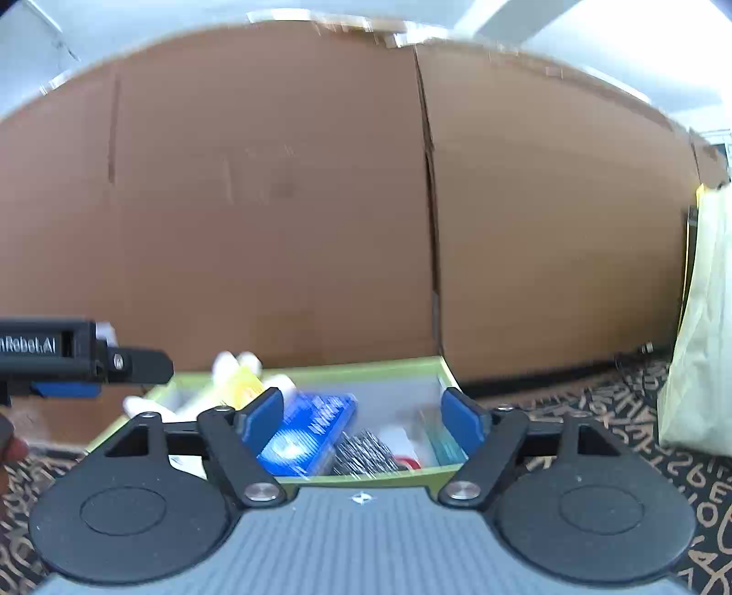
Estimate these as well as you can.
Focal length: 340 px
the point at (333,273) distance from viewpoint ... 0.339 m
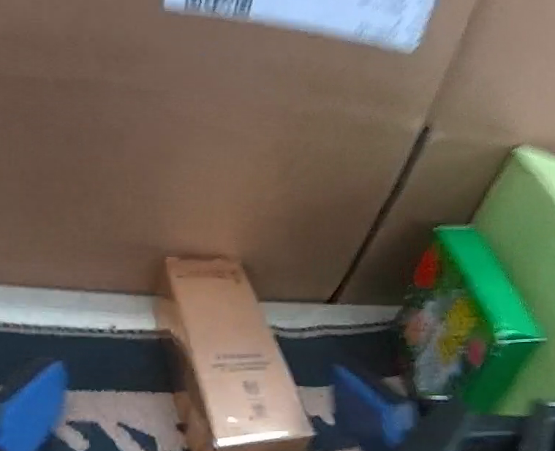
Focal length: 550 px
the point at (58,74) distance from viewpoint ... 0.142 m
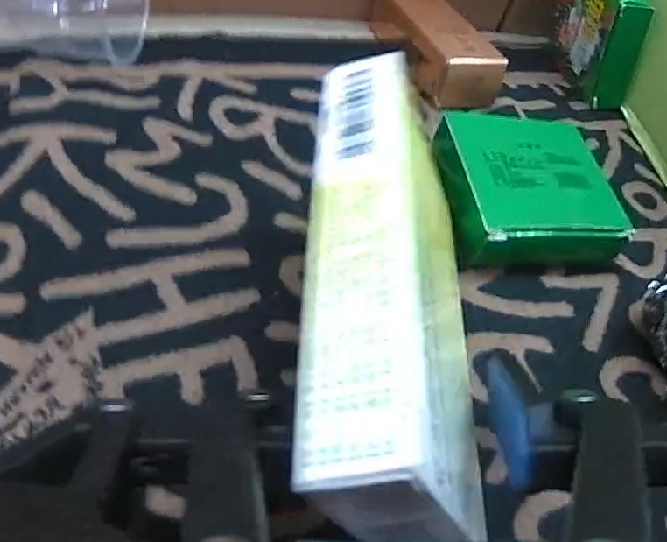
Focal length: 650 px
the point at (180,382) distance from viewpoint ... 0.171 m
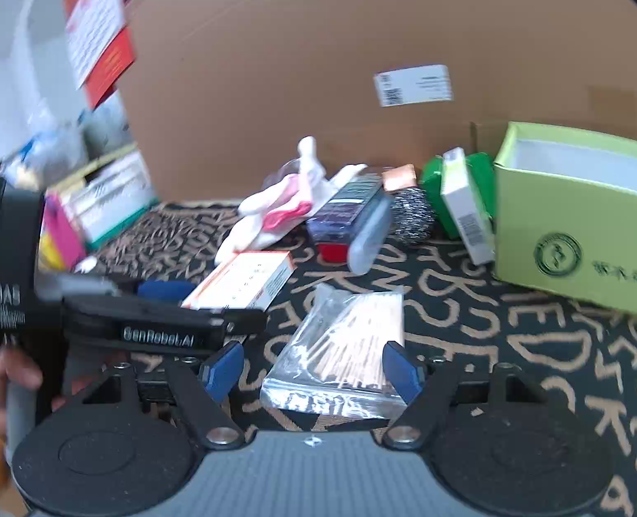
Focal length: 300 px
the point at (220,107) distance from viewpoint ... 0.429 m
